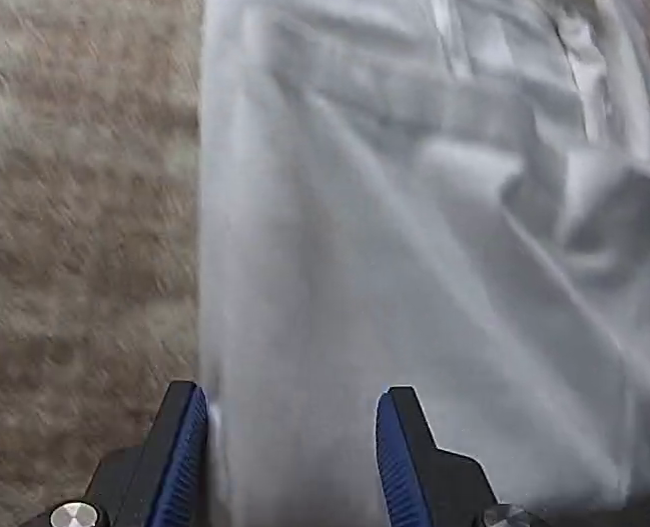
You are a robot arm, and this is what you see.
**Question:** i need the depth for the point located at <437, 215>
**Answer:** 165 mm.

**Question:** I want to know how far the point at <260, 79> is from the camera.
**Answer:** 138 mm.

**Question:** How far off is the point at <359, 169> from whoever took this picture?
**Answer:** 154 mm.

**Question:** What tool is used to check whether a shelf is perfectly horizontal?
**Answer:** A spirit level

**Question:** How far off is the point located at <437, 215> from the point at <201, 218>?
**Answer:** 67 mm.

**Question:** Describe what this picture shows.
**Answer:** A gripper with two dark, blue-padded jaws is positioned over a piece of wrinkled light grey fabric lying on a brown surface.

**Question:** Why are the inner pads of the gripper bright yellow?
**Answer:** The inner pads of the gripper aren't yellow; they're blue.

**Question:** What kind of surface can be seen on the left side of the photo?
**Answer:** A mottled brown surface

